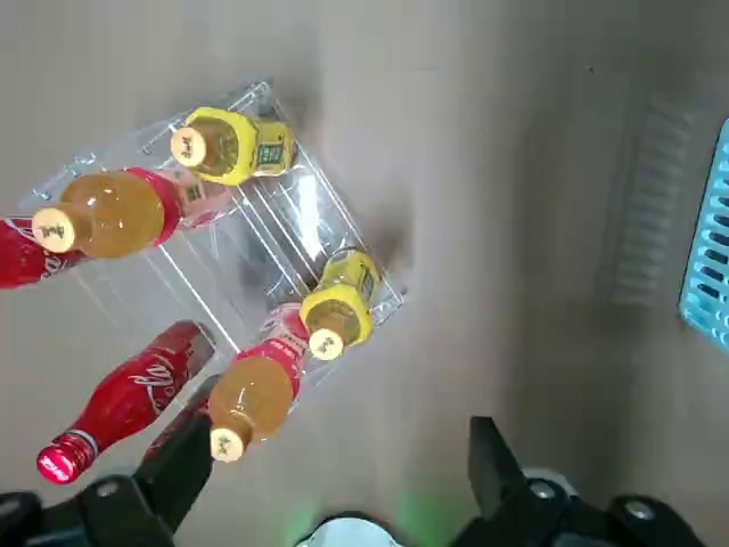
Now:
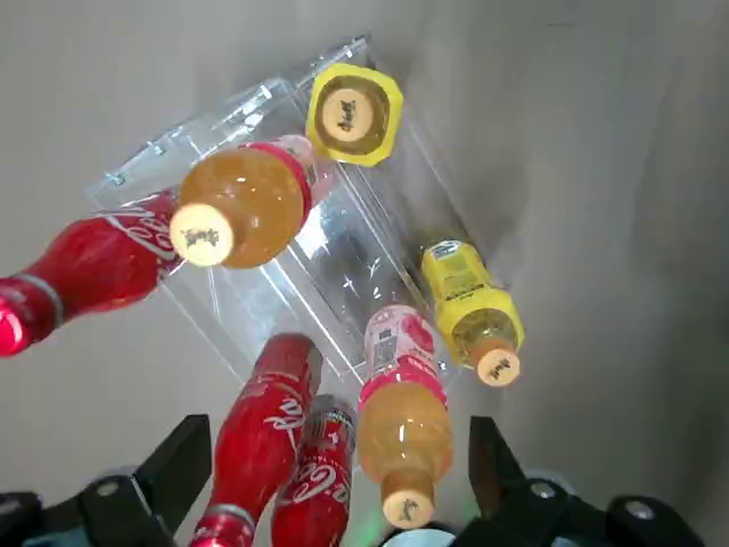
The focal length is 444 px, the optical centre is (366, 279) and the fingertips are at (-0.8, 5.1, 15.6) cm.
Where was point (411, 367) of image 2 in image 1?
[270, 347]
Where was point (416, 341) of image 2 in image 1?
[290, 329]
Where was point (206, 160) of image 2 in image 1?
[81, 179]
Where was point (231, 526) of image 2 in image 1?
[77, 445]
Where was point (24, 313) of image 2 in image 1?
out of view
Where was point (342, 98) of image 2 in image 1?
[183, 134]
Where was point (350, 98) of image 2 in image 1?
[188, 134]
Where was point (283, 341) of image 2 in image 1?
[175, 326]
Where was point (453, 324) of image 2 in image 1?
[307, 312]
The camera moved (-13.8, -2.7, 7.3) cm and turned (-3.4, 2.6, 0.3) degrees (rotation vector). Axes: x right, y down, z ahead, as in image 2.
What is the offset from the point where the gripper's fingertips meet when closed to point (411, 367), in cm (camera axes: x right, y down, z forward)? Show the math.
Match in image 1: (270, 347)
Lens distortion: small
With the camera's turn undone = (270, 347) rotated by (3.4, -2.6, -0.3) degrees = (250, 321)
Shift in x = 250 - 411 = -161 px
Pixels from centre = 250 - 366 = -116 px
Depth = (focal length · move right - pixels from centre · move ahead) / shift = (444 · (-13.8) - (-116) · 7.3) / (-161) = (-6127.2 - (-846.8)) / (-161) = -5280.4 / (-161) = 32.8 cm
Right of the camera = (x - centre x) · depth / focal length = (411 - 366) · 32.8 / 444 = 3.3 cm
Down from the camera = (y - centre y) · depth / focal length = (367 - 279) · 32.8 / 444 = 6.5 cm
Offset = (right, down, depth) - fingertips = (3.3, 6.5, 32.8) - (-0.8, 5.1, 15.6) = (4.1, 1.4, 17.2) cm
Is that point where the fingertips would close? no
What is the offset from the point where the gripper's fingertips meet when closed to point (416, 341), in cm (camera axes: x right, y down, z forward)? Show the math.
Match in image 1: (290, 329)
Lens distortion: small
With the camera's turn undone = (290, 329) rotated by (3.4, -2.6, -0.3) degrees = (270, 303)
Shift in x = 270 - 416 = -146 px
Pixels from centre = 270 - 366 = -96 px
Depth = (focal length · move right - pixels from centre · move ahead) / shift = (444 · (-13.8) - (-96) · 7.3) / (-146) = (-6127.2 - (-700.8)) / (-146) = -5426.4 / (-146) = 37.2 cm
Right of the camera = (x - centre x) · depth / focal length = (416 - 366) · 37.2 / 444 = 4.2 cm
Down from the camera = (y - centre y) · depth / focal length = (341 - 279) · 37.2 / 444 = 5.2 cm
Offset = (right, down, depth) - fingertips = (4.2, 5.2, 37.2) - (-0.8, 5.1, 15.6) = (5.0, 0.1, 21.6) cm
Is that point where the fingertips would close? no
